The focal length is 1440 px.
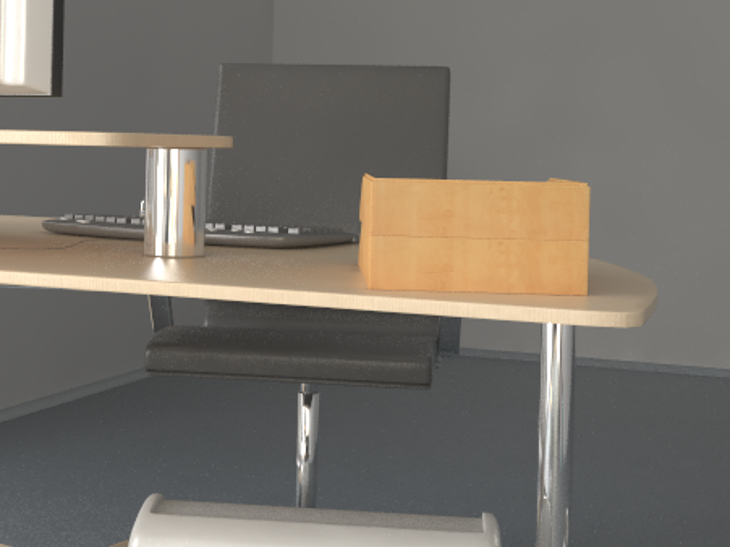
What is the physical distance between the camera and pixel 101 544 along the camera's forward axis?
3.14 metres

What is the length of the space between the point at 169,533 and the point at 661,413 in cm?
351

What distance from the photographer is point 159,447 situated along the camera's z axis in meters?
4.13

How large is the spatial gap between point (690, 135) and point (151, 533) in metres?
4.48

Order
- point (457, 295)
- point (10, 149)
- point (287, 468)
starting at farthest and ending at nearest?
point (10, 149), point (287, 468), point (457, 295)

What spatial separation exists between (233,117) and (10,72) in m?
1.22

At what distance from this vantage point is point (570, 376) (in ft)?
5.82

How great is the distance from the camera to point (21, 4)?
173 cm

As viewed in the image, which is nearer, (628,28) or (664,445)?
(664,445)

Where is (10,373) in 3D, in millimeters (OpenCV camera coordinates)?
(-1112, 314, 4470)

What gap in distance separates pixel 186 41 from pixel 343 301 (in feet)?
13.8

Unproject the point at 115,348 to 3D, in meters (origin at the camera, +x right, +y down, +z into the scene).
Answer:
(-0.89, 0.27, 5.12)

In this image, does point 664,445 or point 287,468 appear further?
point 664,445

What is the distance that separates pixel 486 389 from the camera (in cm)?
534

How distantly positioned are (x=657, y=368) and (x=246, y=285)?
15.1 feet

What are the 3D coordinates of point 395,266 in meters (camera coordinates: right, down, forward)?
(0.03, -0.01, 1.50)

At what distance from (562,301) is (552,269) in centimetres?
7

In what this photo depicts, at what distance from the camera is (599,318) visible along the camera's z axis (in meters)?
1.38

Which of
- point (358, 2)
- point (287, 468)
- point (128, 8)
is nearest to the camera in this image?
point (287, 468)

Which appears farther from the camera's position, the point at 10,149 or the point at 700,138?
the point at 700,138

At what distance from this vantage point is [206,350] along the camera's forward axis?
7.94 feet

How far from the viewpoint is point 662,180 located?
19.2ft

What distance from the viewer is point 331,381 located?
2.41m
